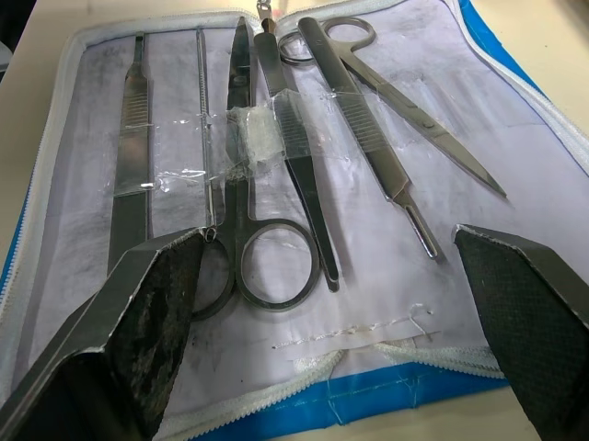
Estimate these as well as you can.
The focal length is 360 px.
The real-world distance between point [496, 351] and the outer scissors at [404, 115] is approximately 7.8 centimetres.
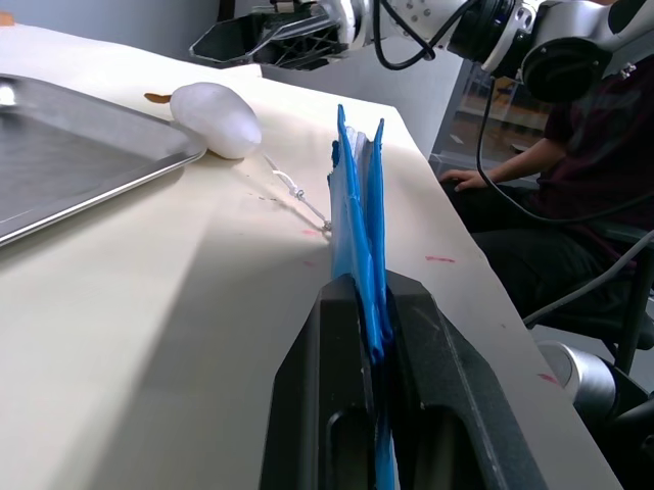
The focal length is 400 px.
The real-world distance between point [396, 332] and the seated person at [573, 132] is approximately 107.5 centimetres.
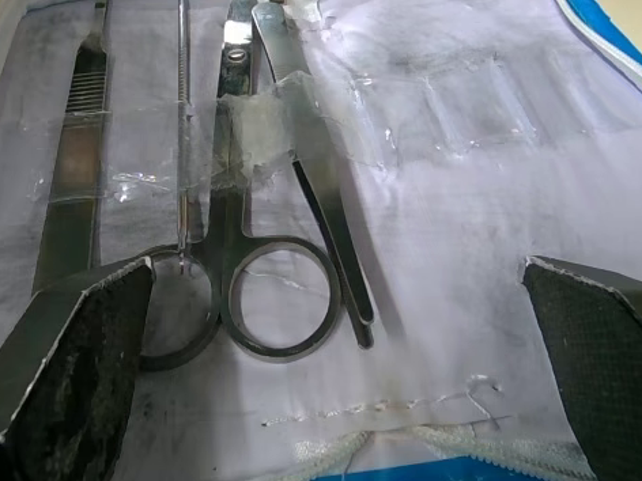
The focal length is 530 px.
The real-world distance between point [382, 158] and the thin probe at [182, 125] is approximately 4.7 centimetres.
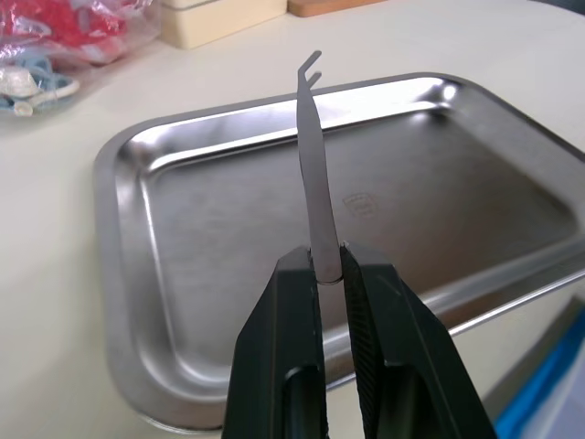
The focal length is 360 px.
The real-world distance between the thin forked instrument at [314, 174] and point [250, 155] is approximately 17.1 centimetres.
